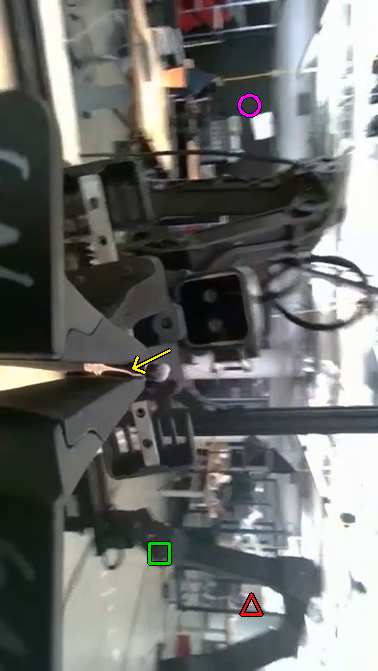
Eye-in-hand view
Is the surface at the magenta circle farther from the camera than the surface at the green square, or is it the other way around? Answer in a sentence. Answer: Between the surface at the magenta circle and the surface at the green square, the greater distance from the camera belongs to the surface at the magenta circle.
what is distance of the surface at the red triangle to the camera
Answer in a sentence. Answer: The distance from the camera to the surface at the red triangle is 14.3 ft.
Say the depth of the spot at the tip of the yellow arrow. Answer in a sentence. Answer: Measured from the camera, the spot at the tip of the yellow arrow is 0.3 ft away.
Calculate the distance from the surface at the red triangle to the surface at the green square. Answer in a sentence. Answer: From the surface at the red triangle to the surface at the green square it is 16.1 ft.
